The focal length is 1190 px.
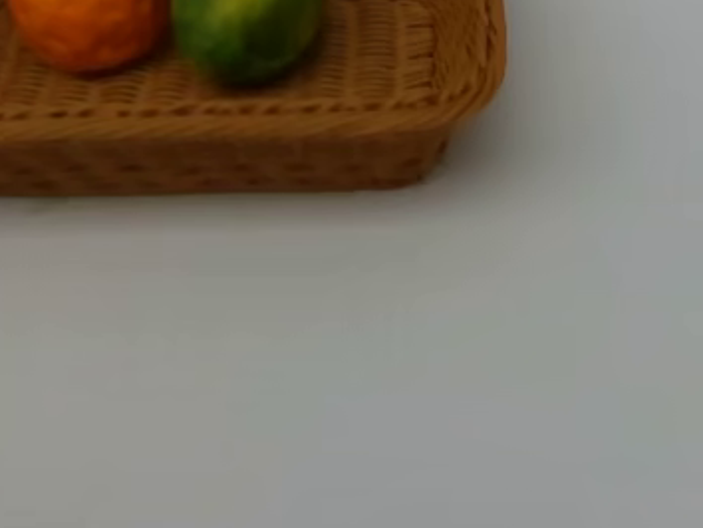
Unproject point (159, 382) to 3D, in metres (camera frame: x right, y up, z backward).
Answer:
(-0.077, -0.048, -0.489)

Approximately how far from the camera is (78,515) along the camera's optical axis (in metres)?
0.449

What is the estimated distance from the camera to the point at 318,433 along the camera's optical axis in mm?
463

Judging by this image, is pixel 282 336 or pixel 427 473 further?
pixel 282 336

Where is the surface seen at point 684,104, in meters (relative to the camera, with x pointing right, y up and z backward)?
(0.164, 0.079, -0.581)

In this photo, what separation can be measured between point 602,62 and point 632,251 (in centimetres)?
13.6

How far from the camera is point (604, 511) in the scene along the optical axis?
426mm

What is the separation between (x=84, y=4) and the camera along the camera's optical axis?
575 millimetres

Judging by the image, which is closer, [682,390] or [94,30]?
[682,390]

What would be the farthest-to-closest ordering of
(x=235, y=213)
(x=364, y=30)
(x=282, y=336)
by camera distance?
(x=364, y=30), (x=235, y=213), (x=282, y=336)

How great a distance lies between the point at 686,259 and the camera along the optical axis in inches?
20.05

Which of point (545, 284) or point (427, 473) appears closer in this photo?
point (427, 473)

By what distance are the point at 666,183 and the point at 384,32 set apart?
0.174m

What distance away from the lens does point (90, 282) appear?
533 mm

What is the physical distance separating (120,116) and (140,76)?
12.0 cm

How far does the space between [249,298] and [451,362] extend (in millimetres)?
95

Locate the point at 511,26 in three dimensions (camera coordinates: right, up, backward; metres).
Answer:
(0.085, 0.127, -0.638)

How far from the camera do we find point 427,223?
539 millimetres

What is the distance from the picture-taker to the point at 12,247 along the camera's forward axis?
55.3 centimetres

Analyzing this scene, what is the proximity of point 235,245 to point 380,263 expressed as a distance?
0.067 metres

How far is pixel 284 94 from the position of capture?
60.0cm

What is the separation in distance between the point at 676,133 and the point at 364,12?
0.592 ft

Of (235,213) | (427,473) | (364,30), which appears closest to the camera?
(427,473)
